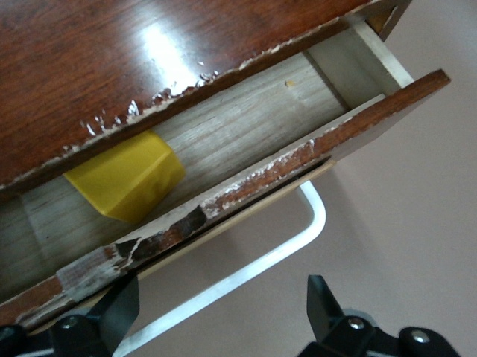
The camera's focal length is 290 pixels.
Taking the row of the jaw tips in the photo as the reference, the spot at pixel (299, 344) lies below it.
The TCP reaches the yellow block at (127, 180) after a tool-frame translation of 0.049 m left, 0.064 m up and 0.010 m back.
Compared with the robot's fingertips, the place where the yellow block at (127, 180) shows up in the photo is higher.
